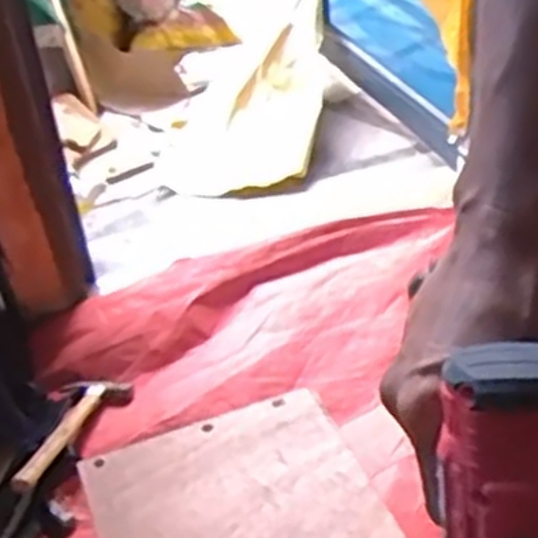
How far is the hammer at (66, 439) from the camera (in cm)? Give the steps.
Edge pixels: (12, 489), (130, 383)
Physical size across the view: about 26.8 cm
Apparent size = sqrt((130 - 12)^2 + (489 - 383)^2) = 159 px
Focal length: about 940 px
Distance from the camera = focal length * physical size / apparent size = 940 * 26.8 / 159 = 158.4 cm
